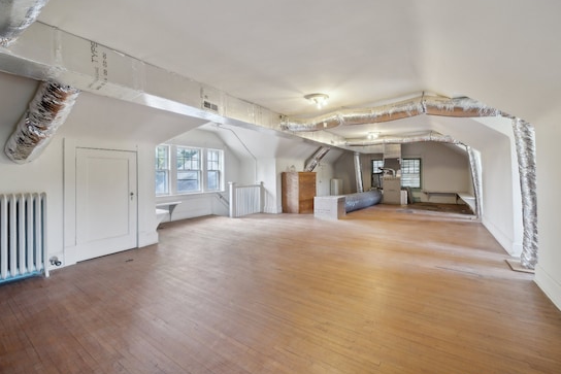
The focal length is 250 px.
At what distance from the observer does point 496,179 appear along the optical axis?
444 cm

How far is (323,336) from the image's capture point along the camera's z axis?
6.24 ft

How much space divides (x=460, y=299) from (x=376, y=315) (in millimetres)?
935

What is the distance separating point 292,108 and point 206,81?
1826 mm

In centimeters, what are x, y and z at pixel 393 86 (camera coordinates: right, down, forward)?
(156, -140, 339)

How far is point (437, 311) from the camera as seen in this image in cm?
223

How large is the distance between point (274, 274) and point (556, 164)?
9.86ft

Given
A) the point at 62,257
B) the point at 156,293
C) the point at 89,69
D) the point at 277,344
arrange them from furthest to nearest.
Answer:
the point at 62,257, the point at 156,293, the point at 89,69, the point at 277,344

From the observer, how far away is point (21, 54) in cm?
178

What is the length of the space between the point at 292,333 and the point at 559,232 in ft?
8.50

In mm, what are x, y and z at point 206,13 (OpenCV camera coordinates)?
(-551, -1303, 1826)

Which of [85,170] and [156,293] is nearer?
[156,293]

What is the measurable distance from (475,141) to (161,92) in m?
5.51

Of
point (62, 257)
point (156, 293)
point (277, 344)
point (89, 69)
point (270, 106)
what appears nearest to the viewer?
point (277, 344)

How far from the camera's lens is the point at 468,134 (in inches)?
178

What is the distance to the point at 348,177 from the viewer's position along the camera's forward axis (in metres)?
11.9

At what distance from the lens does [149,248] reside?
417 cm

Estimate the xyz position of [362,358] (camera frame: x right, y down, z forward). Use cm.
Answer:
(54, 111, 168)

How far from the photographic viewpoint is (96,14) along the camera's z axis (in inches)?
72.5

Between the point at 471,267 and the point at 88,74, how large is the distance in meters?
4.73

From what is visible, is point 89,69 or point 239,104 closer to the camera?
point 89,69

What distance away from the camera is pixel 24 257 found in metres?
2.94

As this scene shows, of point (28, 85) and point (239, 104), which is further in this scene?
point (239, 104)
